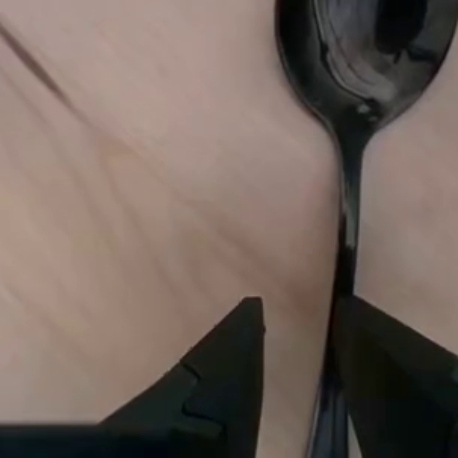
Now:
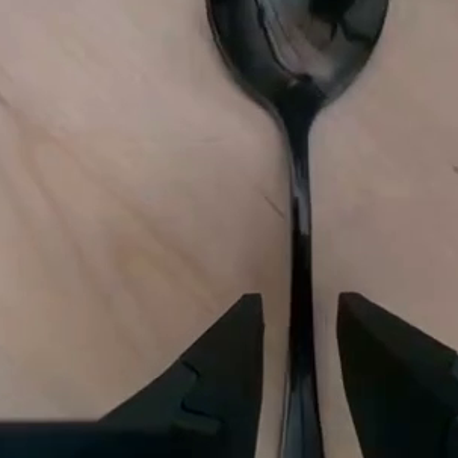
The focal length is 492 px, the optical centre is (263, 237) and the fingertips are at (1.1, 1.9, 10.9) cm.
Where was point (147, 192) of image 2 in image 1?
[217, 200]
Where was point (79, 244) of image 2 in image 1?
[153, 248]
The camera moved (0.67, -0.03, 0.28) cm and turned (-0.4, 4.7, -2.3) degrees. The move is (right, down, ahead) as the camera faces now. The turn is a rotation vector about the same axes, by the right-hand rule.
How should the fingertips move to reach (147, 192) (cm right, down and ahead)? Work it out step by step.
Same point in image 1: (217, 200)
Lens distortion: small
With the camera's turn undone = (217, 200) rotated by (0.4, -4.7, 2.3) degrees = (177, 193)
Shift in x = 177 − 147 = 30 px
Pixels from centre = 177 − 263 = -86 px
Depth = (focal length × move right − pixels from centre × move ahead) / shift = (492 × 0.67 − (-86) × 0.28) / 30 = (329.64 − (-24.08)) / 30 = 353.72 / 30 = 11.8 cm
Right of the camera = (x − centre x) × depth / focal length = (147 − 263) × 11.8 / 492 = -2.8 cm
Down from the camera = (y − centre y) × depth / focal length = (192 − 237) × 11.8 / 492 = -1.1 cm
Offset = (right, down, depth) − fingertips = (-2.8, -1.1, 11.8) − (1.1, 1.9, 10.9) = (-3.9, -3.0, 0.9) cm
Between the fingers? no
